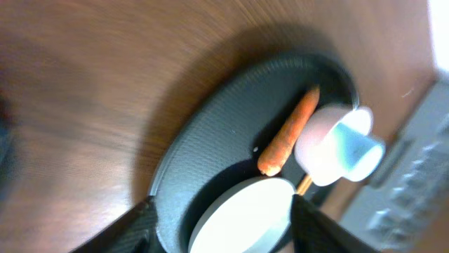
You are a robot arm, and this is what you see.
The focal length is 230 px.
Left or right of the gripper: the carrot at pixel (x=276, y=153)? Answer: right
How much reach is still needed along the approach axis to get level with the carrot at pixel (x=276, y=153), in centimeters? Answer: 17
